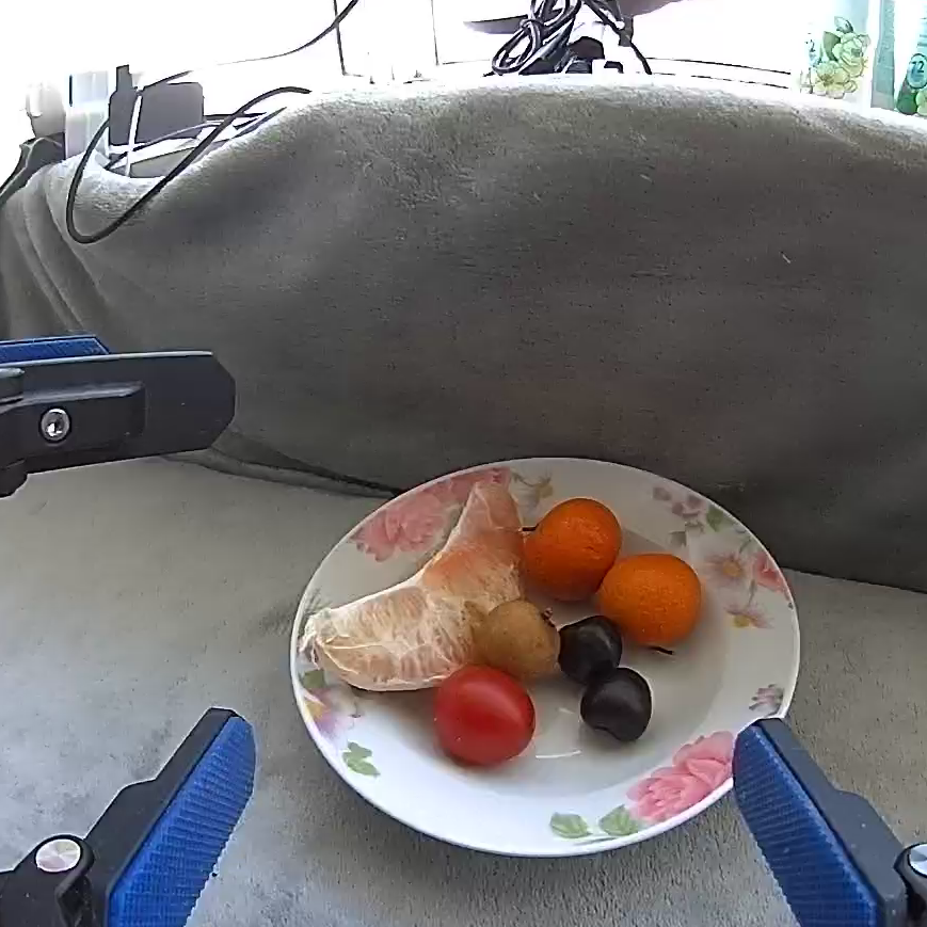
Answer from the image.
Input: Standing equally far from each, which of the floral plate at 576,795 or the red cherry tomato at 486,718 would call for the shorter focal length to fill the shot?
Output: the floral plate
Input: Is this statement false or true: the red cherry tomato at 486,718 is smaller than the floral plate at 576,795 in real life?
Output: true
